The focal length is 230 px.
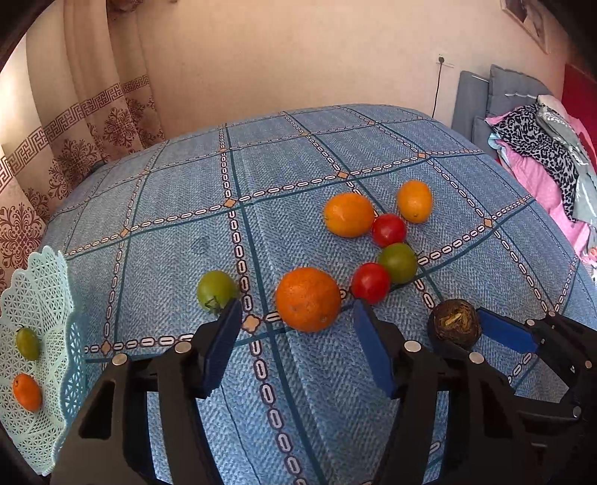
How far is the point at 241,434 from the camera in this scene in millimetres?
98

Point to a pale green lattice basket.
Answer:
(45,299)

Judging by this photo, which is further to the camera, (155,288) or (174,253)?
(174,253)

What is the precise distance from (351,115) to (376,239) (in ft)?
1.062

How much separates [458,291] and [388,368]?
0.410ft

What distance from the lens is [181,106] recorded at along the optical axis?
2.635 ft

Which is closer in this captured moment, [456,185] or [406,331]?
[406,331]

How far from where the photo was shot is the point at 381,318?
5.63 inches

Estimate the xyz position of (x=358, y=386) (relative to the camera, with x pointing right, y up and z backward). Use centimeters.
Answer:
(3.7, -8.5, -11.5)

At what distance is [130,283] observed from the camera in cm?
16.3

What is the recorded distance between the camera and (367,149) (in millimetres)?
286

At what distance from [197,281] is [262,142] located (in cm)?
23.8

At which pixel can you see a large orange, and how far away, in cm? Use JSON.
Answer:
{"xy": [308, 299], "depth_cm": 12.3}

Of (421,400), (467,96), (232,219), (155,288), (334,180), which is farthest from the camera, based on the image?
(467,96)

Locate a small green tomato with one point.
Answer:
(27, 342)

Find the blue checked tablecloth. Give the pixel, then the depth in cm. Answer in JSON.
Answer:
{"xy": [284, 396], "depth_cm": 11.3}

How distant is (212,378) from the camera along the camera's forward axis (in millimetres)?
68

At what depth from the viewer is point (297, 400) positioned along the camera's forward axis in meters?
0.112

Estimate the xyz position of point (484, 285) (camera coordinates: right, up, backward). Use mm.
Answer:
(162, -35, -146)

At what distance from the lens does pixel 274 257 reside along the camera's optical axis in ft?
0.592

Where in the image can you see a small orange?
(26, 392)

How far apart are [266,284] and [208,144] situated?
0.936 ft
